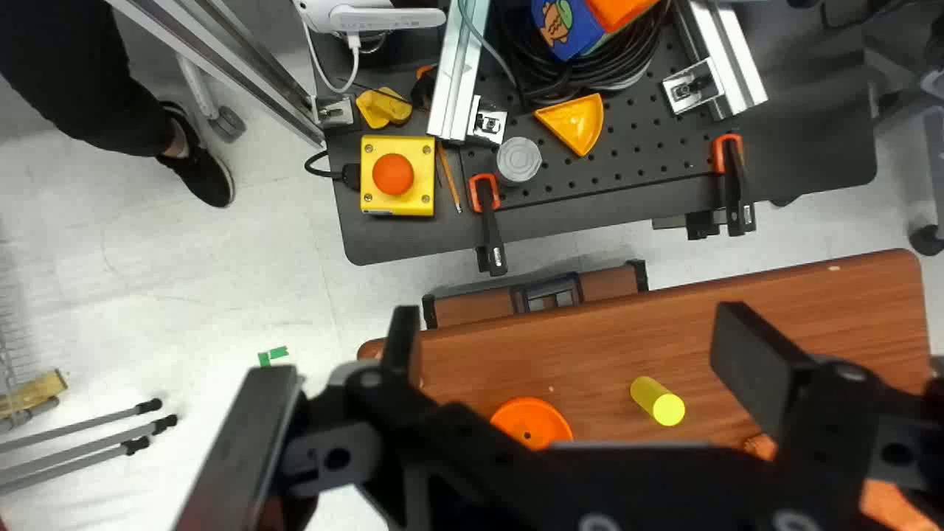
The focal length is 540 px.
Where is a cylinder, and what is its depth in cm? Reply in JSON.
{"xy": [659, 402], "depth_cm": 51.3}
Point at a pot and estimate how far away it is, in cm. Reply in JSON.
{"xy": [532, 421], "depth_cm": 56.0}
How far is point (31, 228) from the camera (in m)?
1.309
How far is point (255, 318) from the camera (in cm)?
136.2
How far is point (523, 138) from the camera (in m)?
0.526
